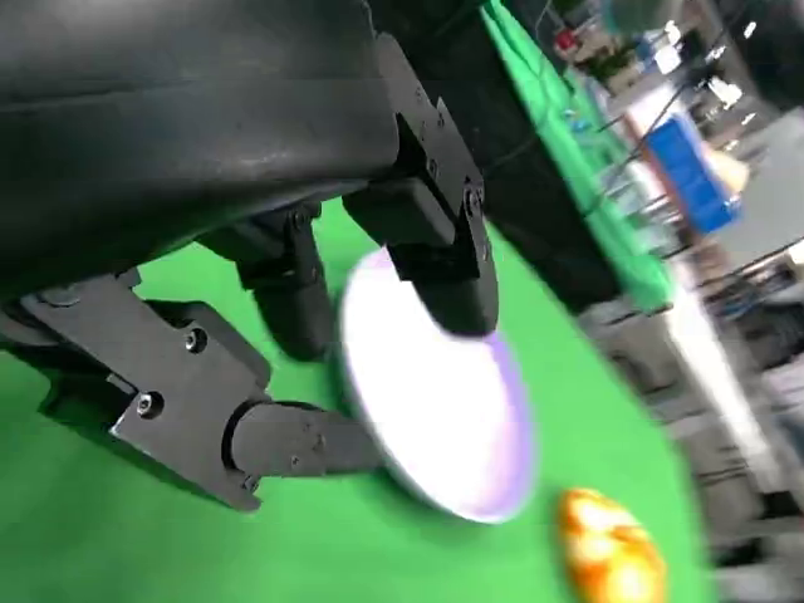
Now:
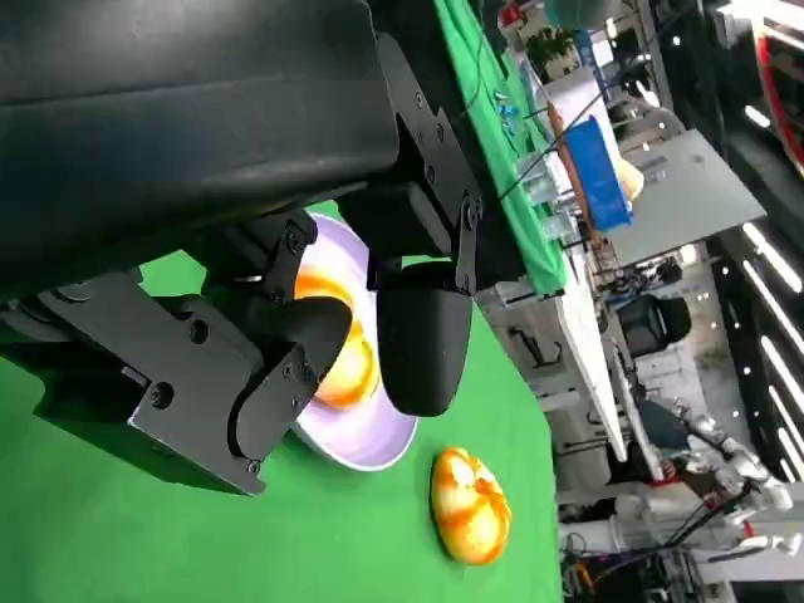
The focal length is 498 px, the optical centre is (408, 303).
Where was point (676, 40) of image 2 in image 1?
[750, 27]
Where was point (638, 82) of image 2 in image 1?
[715, 78]
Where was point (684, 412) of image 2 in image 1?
out of view
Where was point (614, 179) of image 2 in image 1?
[708, 177]
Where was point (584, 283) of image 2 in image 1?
[692, 295]
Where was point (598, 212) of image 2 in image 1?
[699, 215]
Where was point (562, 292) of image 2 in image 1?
[667, 306]
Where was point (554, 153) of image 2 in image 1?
[637, 161]
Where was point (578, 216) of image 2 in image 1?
[675, 223]
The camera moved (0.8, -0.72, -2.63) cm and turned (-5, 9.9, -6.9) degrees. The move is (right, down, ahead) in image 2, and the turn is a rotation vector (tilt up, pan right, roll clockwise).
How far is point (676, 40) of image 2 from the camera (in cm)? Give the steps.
Match in image 1: (750, 27)
Lens distortion: small
With the camera's turn undone = (750, 27) rotated by (5, -9.9, 6.9) degrees = (678, 36)
Parallax in y = 36 - 40 = -4 px, too small to triangulate
Estimated depth ≈ 528.6 cm
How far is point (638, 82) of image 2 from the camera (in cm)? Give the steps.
Match in image 1: (715, 78)
Lens distortion: small
With the camera's turn undone = (715, 78) rotated by (5, -9.9, 6.9) degrees = (641, 79)
Parallax in x = 641 - 638 = 3 px, too small to triangulate
Estimated depth ≈ 548.4 cm
